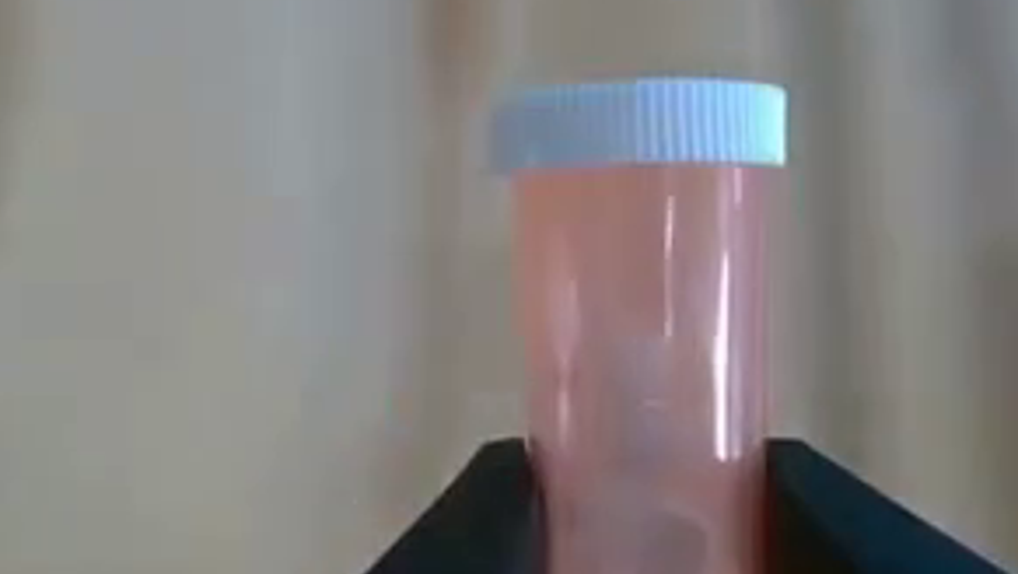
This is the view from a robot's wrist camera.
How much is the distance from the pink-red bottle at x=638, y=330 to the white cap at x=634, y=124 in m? 0.017
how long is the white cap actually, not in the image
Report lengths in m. 0.026
